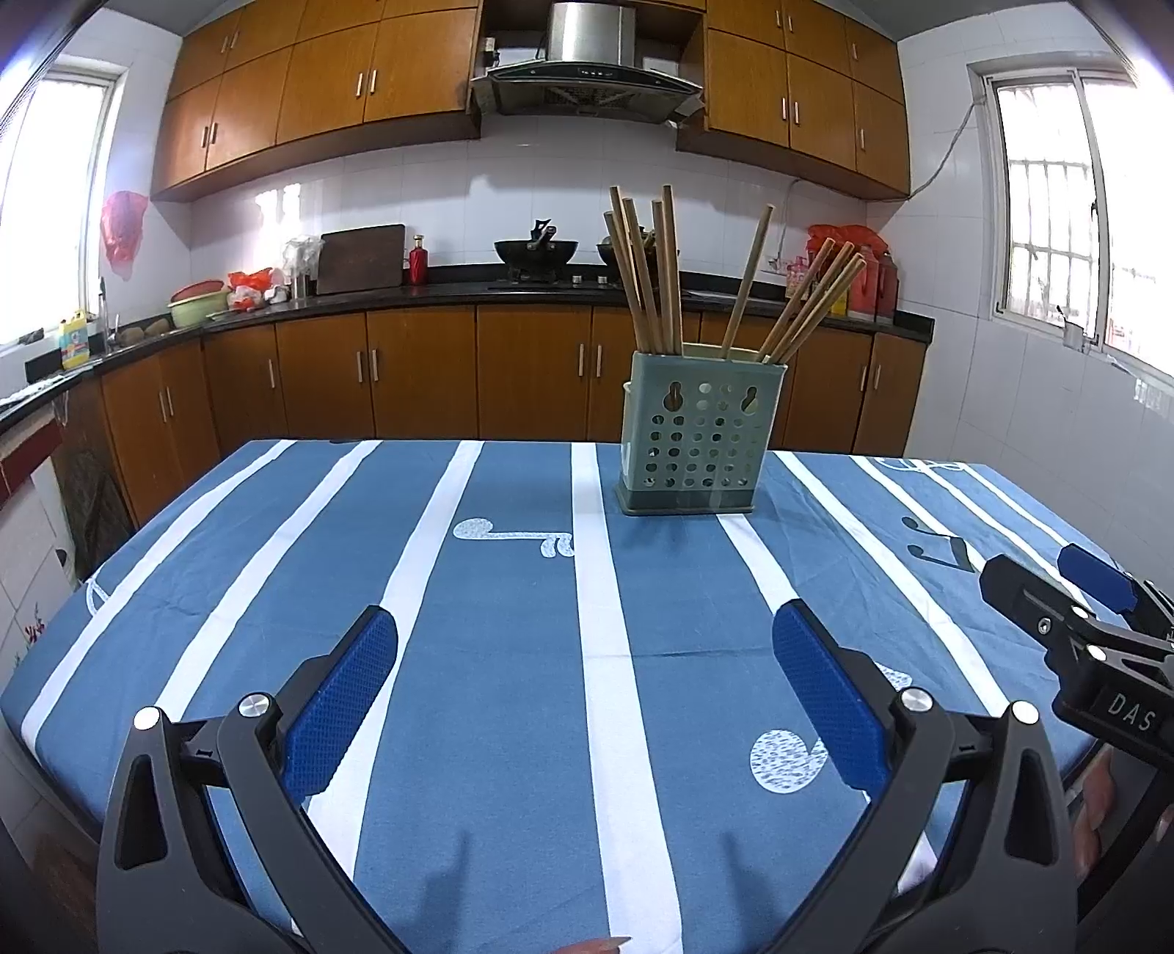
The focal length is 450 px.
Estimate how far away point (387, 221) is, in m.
1.650
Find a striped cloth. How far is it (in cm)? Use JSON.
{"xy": [585, 746], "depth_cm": 19.1}
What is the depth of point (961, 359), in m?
1.384
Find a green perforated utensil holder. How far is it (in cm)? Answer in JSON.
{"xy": [698, 415], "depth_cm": 36.2}
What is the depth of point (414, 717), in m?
0.196
